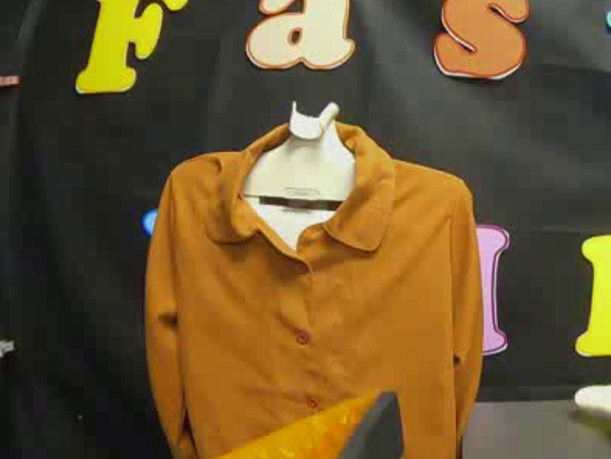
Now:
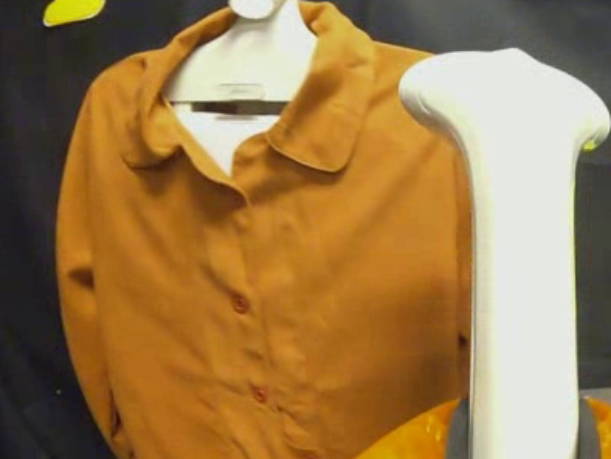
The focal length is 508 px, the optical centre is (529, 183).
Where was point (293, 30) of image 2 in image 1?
[336, 148]
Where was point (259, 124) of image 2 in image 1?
[317, 217]
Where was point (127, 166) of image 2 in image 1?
[212, 241]
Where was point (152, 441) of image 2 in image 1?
[217, 442]
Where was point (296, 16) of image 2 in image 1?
[336, 137]
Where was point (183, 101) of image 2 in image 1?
[253, 195]
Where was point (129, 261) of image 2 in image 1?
[213, 308]
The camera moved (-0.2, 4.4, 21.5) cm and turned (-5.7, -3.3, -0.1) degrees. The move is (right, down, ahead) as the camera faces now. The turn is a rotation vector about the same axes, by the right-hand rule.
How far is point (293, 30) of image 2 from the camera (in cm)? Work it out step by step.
In image 1: (336, 148)
Lens distortion: too large to triangulate
Estimated depth ≈ 40.3 cm
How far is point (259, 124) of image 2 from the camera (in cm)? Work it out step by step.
In image 1: (317, 217)
Lens distortion: too large to triangulate
Estimated depth ≈ 37.6 cm
